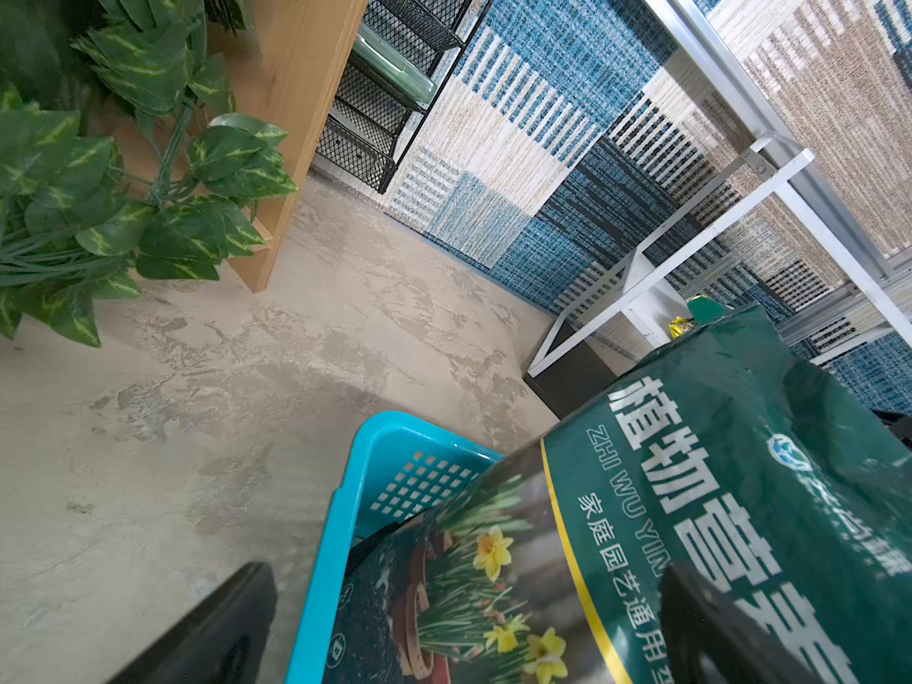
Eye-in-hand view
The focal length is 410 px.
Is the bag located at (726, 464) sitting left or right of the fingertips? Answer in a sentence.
In the photo, the bag located at (726, 464) is found to the right of the gripper.
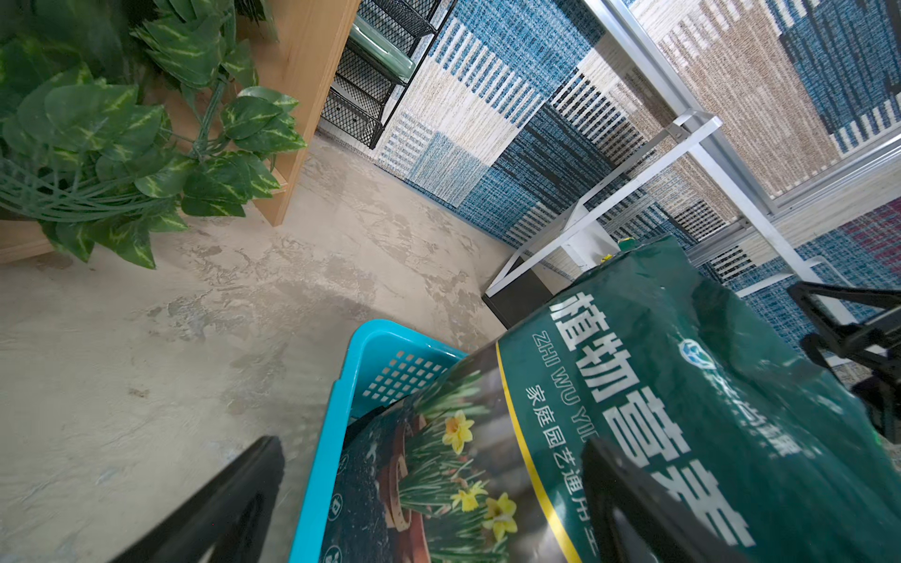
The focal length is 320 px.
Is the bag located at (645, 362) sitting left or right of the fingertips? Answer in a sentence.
In the photo, the bag located at (645, 362) is found to the right of the gripper.
